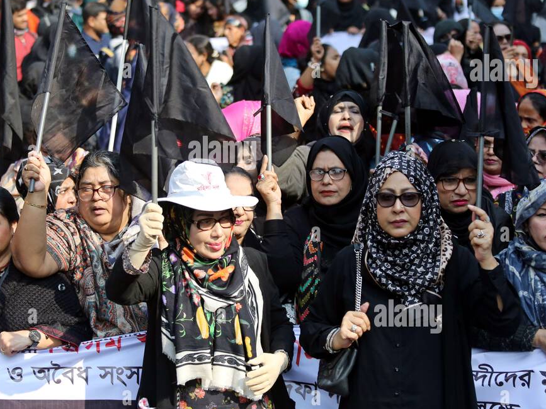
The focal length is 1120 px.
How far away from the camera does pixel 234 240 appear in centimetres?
414

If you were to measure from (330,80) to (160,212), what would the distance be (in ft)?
13.5

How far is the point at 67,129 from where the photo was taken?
4.88 m

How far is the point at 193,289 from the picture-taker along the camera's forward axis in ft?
13.0

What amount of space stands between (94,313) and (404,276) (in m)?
1.35

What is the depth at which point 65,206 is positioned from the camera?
5.41m

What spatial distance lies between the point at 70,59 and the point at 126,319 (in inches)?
47.1

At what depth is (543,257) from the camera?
14.2ft

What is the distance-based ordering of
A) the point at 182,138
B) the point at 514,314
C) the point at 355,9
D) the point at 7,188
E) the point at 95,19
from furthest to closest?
the point at 355,9 → the point at 95,19 → the point at 7,188 → the point at 182,138 → the point at 514,314

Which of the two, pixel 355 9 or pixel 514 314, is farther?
pixel 355 9

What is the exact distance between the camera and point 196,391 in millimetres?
3963

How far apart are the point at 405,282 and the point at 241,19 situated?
6683 mm

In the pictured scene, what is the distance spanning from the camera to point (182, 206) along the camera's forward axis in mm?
3973

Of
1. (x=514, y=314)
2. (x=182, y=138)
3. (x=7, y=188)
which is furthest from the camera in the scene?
(x=7, y=188)

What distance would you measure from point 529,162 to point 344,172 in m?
0.81

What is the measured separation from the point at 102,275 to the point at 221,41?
6.13 meters

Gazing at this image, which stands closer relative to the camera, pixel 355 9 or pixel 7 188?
pixel 7 188

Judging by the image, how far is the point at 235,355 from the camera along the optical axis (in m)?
3.96

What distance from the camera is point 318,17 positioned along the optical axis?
1053 centimetres

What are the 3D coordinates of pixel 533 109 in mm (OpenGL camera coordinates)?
(1500, 551, -6503)

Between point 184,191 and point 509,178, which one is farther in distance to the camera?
point 509,178

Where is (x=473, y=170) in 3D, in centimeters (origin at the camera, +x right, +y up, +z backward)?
(89, 15, -501)

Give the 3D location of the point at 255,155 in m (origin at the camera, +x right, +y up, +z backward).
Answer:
(-0.09, 0.25, -5.64)
